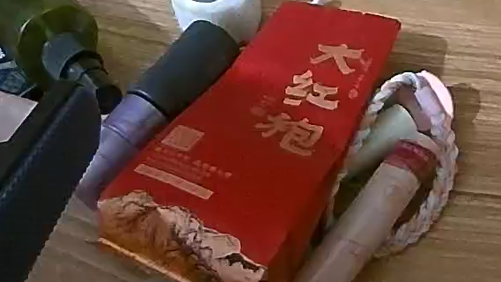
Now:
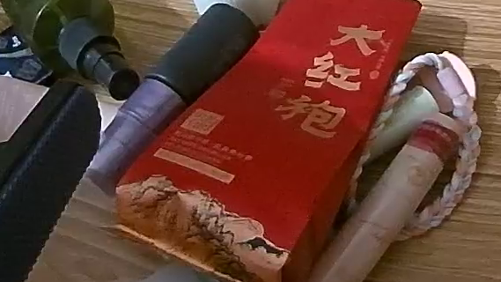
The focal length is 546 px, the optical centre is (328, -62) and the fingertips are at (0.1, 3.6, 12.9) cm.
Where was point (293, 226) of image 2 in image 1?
[271, 242]
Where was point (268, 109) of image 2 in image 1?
[247, 127]
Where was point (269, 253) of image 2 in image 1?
[246, 268]
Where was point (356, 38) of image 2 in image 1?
[335, 57]
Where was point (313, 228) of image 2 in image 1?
[291, 244]
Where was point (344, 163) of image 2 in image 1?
[322, 180]
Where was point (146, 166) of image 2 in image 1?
[127, 181]
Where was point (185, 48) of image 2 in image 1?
[167, 65]
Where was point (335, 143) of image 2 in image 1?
[313, 160]
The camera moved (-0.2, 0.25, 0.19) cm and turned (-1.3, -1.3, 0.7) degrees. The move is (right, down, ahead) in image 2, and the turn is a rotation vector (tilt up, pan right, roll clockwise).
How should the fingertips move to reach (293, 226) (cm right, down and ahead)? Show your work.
Same point in image 1: (271, 242)
Lens distortion: too large to triangulate
Depth by eye ≈ 11.9 cm
Right of the camera ≈ -0.8 cm
Down from the camera ≈ 7.0 cm
Offset = (right, down, depth) - fingertips = (-0.8, 7.0, 11.9) - (0.1, 3.6, 12.9) = (-0.9, 3.4, -1.0) cm
Between the fingers? no
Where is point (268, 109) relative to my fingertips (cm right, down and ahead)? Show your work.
Same point in image 1: (247, 127)
Lens distortion: too large to triangulate
Depth by eye ≈ 15.9 cm
Right of the camera ≈ -1.8 cm
Down from the camera ≈ 5.2 cm
Offset = (right, down, depth) - fingertips = (-1.8, 5.2, 15.9) - (0.1, 3.6, 12.9) = (-1.9, 1.6, 3.0) cm
Between the fingers? no
